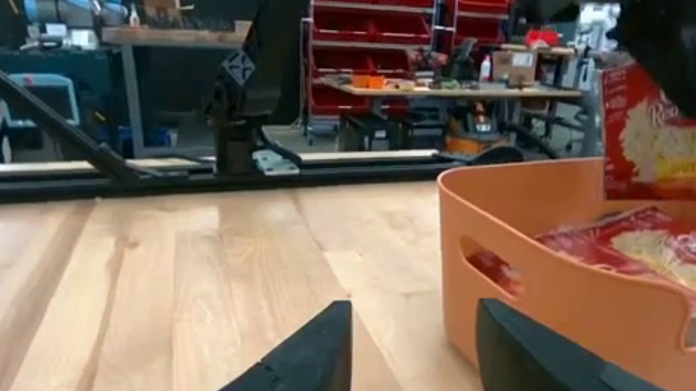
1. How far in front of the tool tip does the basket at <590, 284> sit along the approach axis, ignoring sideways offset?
In the gripper's forward direction, the gap from the tips to the basket at <590, 284> measures 9.9 cm.
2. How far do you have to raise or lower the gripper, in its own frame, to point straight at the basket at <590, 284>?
The TCP, moving up or down in the end effector's frame to center on the basket at <590, 284>, needs to go 4.0 cm down.
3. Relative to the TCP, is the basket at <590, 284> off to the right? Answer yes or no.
yes
